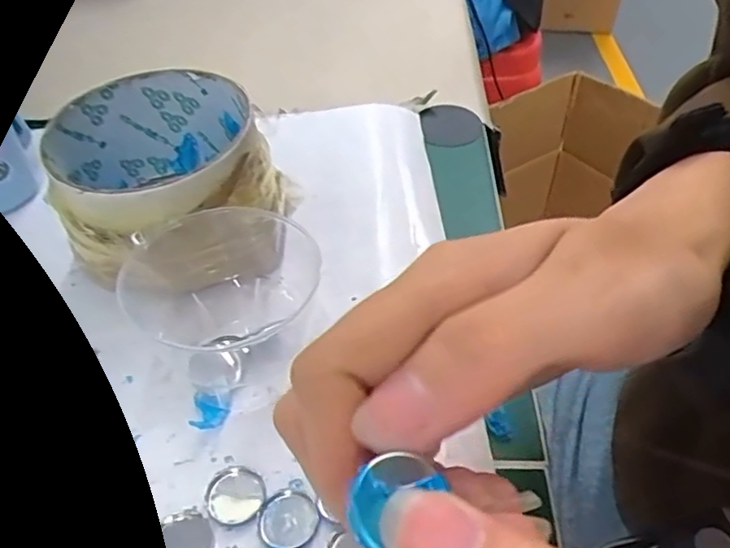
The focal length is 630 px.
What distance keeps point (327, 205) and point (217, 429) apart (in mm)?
123

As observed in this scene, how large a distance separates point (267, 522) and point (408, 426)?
0.10 m

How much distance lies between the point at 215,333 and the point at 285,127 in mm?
140

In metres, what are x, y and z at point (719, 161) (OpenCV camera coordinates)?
(0.110, -0.035, 0.196)

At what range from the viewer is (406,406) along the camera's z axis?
118 mm

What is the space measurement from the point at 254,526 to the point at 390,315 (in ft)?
0.34

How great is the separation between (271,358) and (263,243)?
4.9cm

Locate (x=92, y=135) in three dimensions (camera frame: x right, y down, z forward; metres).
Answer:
(-0.117, -0.060, 0.271)

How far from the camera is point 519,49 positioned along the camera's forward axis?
38.95 inches

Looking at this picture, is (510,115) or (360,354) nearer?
(360,354)

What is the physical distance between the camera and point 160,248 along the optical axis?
23.1 centimetres

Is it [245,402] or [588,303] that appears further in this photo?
[245,402]

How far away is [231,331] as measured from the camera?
252mm

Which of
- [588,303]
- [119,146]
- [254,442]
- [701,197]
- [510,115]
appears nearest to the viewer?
[588,303]

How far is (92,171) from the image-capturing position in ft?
0.91

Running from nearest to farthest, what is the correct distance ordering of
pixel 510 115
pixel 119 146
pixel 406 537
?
pixel 406 537 < pixel 119 146 < pixel 510 115

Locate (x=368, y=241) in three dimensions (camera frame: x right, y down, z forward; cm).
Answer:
(0.2, -1.4, 28.2)

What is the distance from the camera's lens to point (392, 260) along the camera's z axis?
0.898 ft

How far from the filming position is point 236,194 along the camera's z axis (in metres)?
0.23

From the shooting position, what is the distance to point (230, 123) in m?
0.28

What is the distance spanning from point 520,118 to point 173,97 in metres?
0.77

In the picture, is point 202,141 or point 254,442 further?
point 202,141

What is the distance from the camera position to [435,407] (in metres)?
0.12
